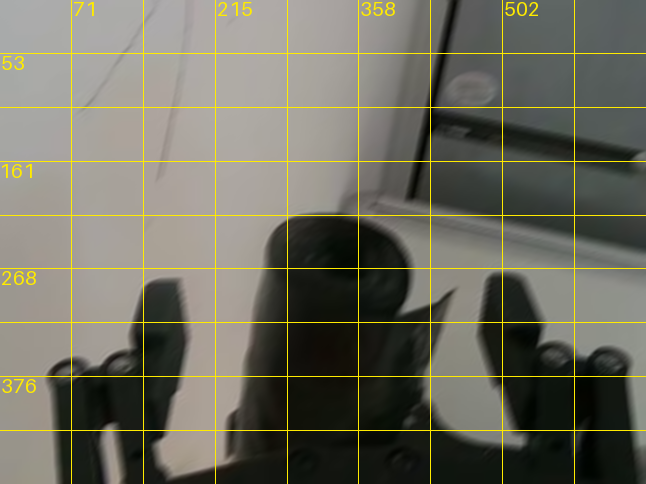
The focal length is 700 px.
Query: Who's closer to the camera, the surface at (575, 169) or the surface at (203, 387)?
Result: the surface at (203, 387)
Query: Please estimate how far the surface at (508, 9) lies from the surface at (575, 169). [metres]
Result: around 0.27 metres
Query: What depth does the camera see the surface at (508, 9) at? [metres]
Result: around 1.08 metres
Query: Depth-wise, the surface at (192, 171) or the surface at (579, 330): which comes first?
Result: the surface at (192, 171)
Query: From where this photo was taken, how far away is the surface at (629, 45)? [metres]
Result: around 1.06 metres
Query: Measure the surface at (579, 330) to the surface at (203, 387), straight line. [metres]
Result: around 0.57 metres
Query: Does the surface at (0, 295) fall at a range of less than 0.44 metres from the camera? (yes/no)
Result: yes
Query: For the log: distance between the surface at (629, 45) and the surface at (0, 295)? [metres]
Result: around 1.03 metres
